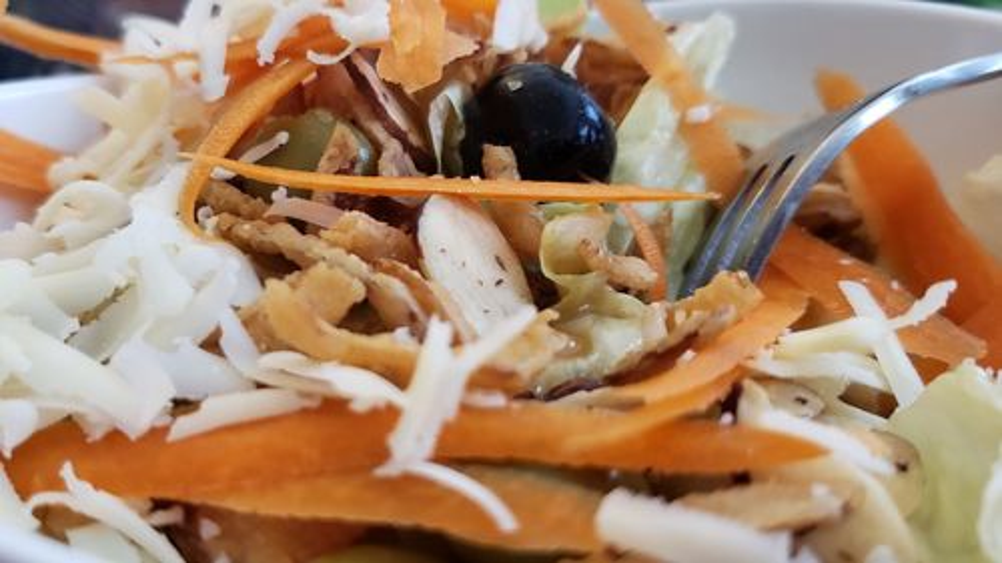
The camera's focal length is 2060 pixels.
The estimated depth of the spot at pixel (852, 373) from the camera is 26 cm.
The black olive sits 28 cm from the camera.
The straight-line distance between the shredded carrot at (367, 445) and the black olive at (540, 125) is 7 cm.
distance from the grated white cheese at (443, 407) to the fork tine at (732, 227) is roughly 8 cm
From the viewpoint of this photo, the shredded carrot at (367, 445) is 23 cm away.
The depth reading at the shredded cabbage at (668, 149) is 30 cm.
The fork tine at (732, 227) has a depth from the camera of 30 cm.
